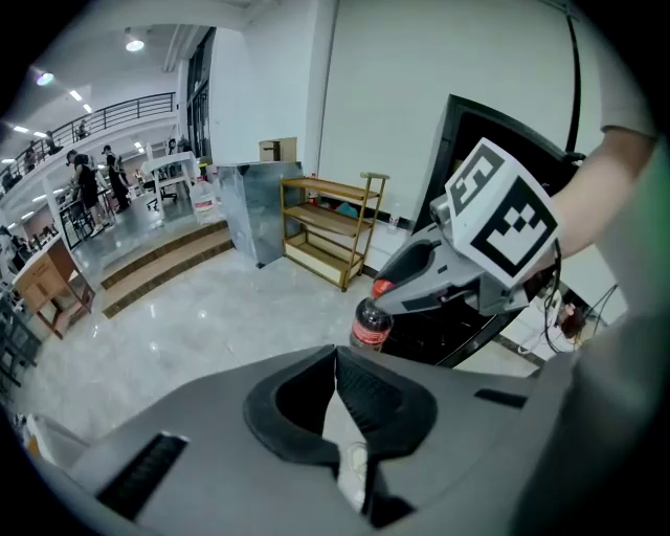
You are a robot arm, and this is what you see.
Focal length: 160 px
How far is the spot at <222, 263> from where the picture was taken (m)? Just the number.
1.324

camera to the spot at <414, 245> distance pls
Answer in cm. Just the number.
18.5

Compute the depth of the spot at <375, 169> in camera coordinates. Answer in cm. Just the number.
105.7

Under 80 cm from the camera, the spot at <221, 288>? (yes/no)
no

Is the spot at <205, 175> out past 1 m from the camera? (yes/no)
yes

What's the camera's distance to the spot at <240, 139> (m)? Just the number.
1.517

